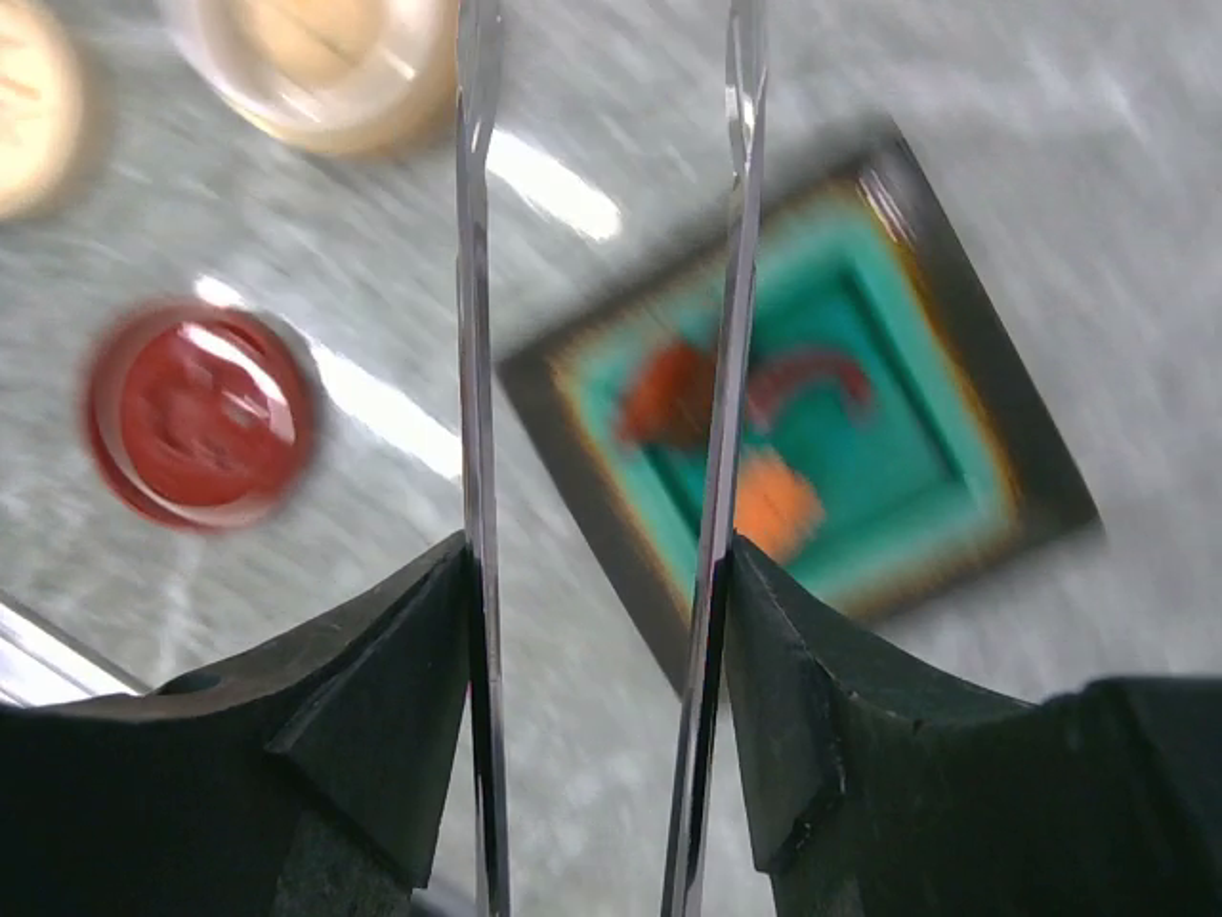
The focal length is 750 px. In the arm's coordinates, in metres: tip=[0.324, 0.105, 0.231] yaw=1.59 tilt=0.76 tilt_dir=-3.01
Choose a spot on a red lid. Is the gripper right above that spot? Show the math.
Red lid: pixel (201, 400)
Going straight down, the gripper lands at: (663, 440)
Offset right in the image: about -0.237 m
Offset up in the image: about 0.018 m
Image right, in the arm's axes = (cos(yaw), sin(yaw)) = (cos(1.59), sin(1.59)) = (-0.019, 1.000)
Image up, in the arm's axes = (-sin(yaw), cos(yaw)) = (-1.000, -0.019)
Move = offset right * image right + offset up * image up = -0.237 * (-0.019, 1.000) + 0.018 * (-1.000, -0.019) = (-0.013, -0.237) m
New position = tip + move = (0.324, 0.105) + (-0.013, -0.237) = (0.311, -0.132) m
Distance to move = sqrt((-0.013)^2 + (-0.237)^2) = 0.237 m
Lined up (within 0.02 m)? 0.237 >= 0.02, so no
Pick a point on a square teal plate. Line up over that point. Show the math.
Square teal plate: pixel (951, 476)
Going straight down, the gripper lands at: (663, 440)
Offset right in the image: about 0.132 m
Offset up in the image: about -0.015 m
Image right, in the arm's axes = (cos(yaw), sin(yaw)) = (cos(1.59), sin(1.59)) = (-0.019, 1.000)
Image up, in the arm's axes = (-sin(yaw), cos(yaw)) = (-1.000, -0.019)
Move = offset right * image right + offset up * image up = 0.132 * (-0.019, 1.000) + (-0.015) * (-1.000, -0.019) = (0.012, 0.132) m
New position = tip + move = (0.324, 0.105) + (0.012, 0.132) = (0.336, 0.237) m
Distance to move = sqrt(0.012^2 + 0.132^2) = 0.133 m
Already lined up (within 0.02 m)? 0.133 >= 0.02, so no
